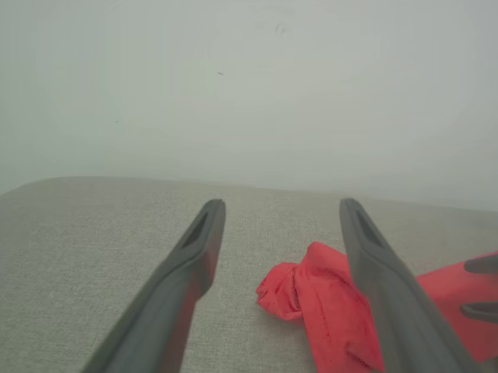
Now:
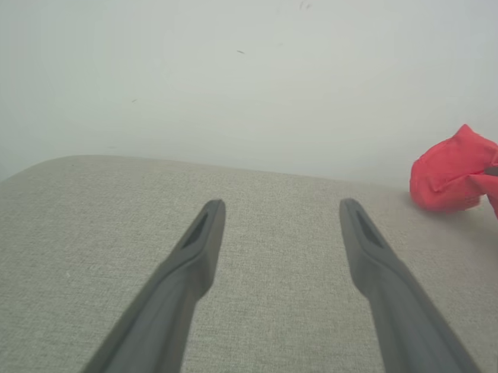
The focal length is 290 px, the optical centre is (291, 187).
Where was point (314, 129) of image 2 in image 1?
[294, 145]
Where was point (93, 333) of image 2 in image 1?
[76, 350]
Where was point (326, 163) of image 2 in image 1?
[307, 177]
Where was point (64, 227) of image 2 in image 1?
[47, 249]
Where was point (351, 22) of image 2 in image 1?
[324, 44]
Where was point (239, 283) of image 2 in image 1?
[218, 297]
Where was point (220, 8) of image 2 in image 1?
[199, 33]
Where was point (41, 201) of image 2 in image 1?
[24, 224]
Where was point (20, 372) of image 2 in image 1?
out of view
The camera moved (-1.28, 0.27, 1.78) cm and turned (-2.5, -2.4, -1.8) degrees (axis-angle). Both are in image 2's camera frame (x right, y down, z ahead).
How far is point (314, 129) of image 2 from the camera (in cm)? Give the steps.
Match in image 1: (294, 145)
Lens distortion: small
With the camera's turn undone = (294, 145) rotated by (2.5, 2.4, 1.8) degrees = (308, 132)
Parallax in x = 308 - 314 = -6 px, too small to triangulate
Depth ~ 60.2 cm
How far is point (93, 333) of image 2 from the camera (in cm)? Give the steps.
Match in image 1: (76, 350)
Lens distortion: too large to triangulate
Depth ~ 20.1 cm
